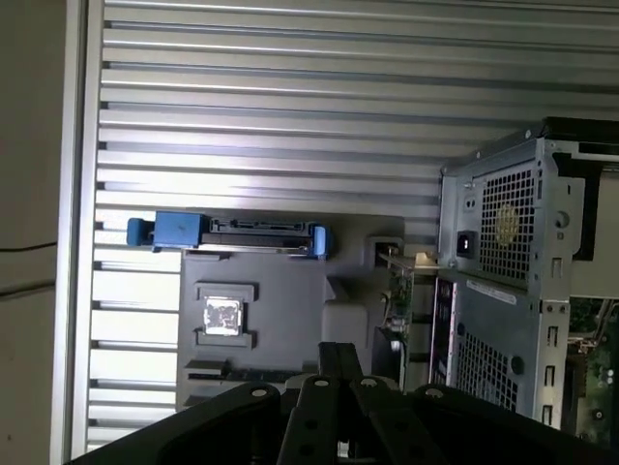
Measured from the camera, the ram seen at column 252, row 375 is 14.2 in away.
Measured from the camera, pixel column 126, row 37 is 14.8 in away.
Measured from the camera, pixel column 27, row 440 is 47.7 in away.
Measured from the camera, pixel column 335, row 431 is 3.3 in away.
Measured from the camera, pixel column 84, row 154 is 14.8 in away.
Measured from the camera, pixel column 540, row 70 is 14.9 in away.
